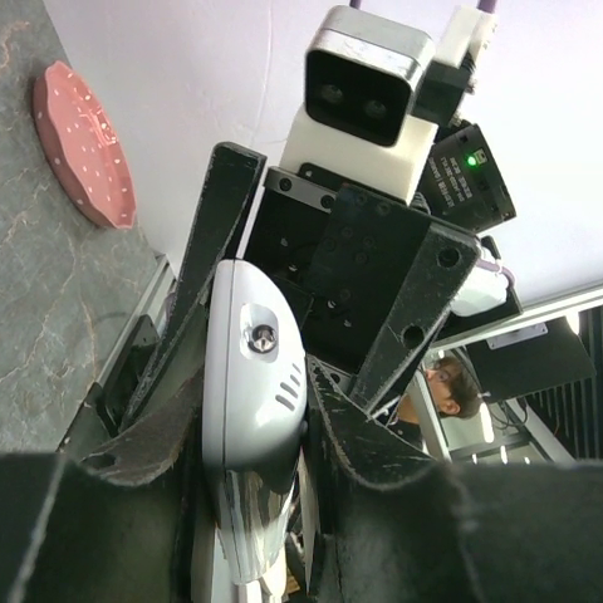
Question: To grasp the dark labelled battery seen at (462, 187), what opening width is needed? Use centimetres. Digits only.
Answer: 4

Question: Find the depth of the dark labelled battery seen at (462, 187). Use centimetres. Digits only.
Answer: 26

